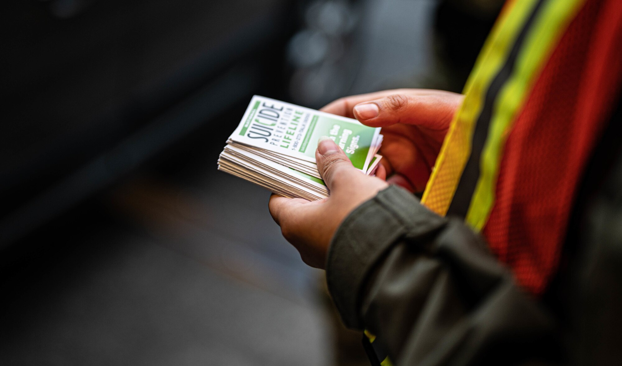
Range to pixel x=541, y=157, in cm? 19.9 cm
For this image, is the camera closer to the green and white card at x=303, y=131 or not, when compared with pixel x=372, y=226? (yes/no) No
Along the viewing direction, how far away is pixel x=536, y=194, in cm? 19.9 cm
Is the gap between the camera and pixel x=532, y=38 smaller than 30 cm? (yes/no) Yes
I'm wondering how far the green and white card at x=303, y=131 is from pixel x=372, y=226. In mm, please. 117 mm
